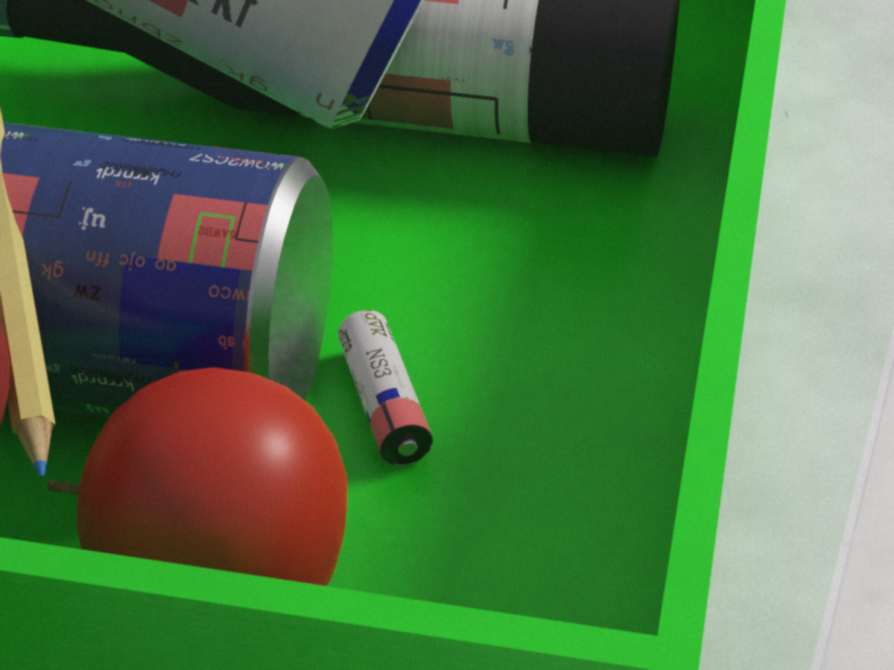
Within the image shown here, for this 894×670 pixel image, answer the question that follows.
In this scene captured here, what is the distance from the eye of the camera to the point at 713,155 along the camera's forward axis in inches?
24.95

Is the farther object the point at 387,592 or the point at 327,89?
the point at 327,89

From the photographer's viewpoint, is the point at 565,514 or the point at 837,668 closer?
the point at 565,514

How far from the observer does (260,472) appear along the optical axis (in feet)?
1.422

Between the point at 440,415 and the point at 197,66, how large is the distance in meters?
0.159

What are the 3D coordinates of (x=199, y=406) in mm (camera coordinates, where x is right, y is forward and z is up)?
(-55, 440, -16)

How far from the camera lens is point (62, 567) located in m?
0.393

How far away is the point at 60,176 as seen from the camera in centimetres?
49.6

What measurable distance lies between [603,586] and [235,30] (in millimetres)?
178

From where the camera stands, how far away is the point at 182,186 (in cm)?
49.2

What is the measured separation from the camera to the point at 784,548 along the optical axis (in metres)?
0.503

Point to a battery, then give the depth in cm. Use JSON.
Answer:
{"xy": [384, 388], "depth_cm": 52.4}

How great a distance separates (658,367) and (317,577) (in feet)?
0.475

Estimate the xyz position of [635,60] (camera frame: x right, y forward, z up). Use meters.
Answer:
(0.057, 0.593, 0.083)

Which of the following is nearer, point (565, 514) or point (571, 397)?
point (565, 514)

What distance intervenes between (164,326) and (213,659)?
113mm

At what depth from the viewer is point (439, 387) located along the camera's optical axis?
54.6 centimetres

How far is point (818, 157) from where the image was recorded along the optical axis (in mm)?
639
